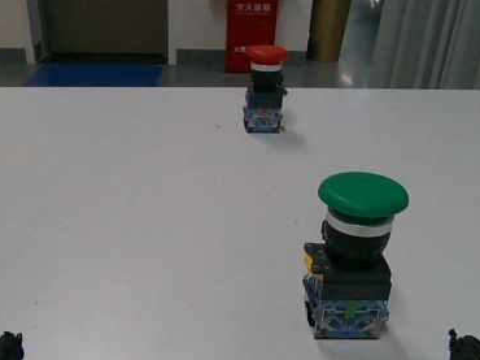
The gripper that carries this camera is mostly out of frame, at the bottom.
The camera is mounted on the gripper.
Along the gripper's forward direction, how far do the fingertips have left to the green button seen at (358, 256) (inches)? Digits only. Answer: 4.5
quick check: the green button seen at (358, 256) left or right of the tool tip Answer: right
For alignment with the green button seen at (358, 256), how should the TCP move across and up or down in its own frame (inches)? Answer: right: 2.7 / down: 2.0
